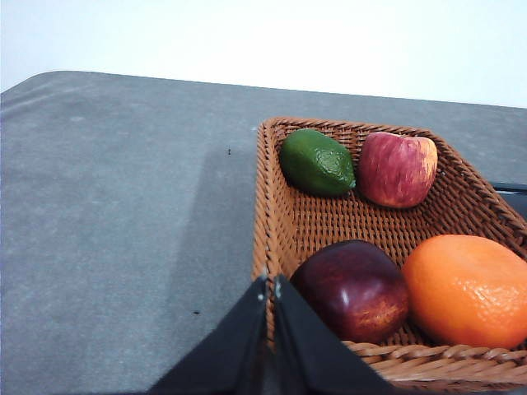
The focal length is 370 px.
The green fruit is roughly 8 cm across.
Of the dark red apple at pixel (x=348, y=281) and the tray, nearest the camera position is the dark red apple.
